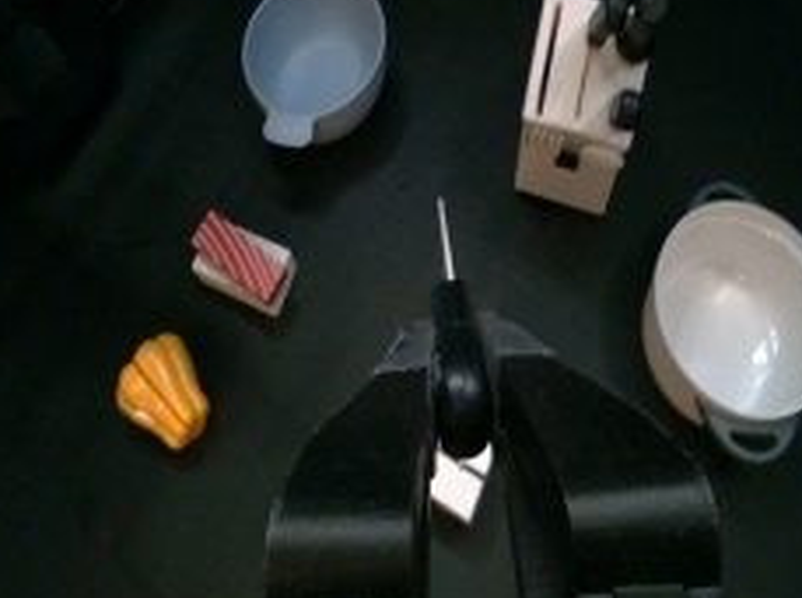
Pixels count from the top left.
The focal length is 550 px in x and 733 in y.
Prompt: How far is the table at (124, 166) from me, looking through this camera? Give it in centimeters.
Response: about 52.6 cm

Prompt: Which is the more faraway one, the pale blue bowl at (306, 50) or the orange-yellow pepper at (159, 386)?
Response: the pale blue bowl

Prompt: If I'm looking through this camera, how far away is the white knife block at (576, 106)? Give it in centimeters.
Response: about 36.8 cm

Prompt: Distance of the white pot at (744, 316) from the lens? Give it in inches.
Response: about 16.4 in

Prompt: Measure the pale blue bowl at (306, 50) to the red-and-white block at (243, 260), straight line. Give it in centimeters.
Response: about 17.0 cm

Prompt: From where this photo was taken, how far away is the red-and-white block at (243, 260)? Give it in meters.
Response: about 0.443 m

